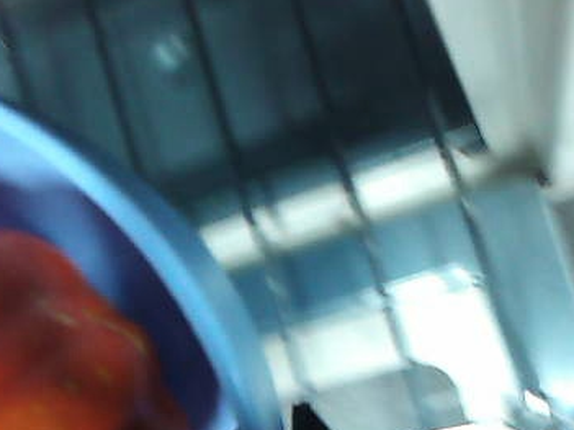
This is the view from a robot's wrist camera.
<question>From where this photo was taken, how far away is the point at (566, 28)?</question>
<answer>Depth: 7.1 cm.</answer>
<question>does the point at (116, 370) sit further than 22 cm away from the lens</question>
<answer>no</answer>
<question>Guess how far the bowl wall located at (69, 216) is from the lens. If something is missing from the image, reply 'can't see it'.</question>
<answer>Estimated at 12.4 cm.</answer>
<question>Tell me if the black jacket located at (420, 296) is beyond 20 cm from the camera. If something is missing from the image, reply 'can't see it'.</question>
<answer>can't see it</answer>
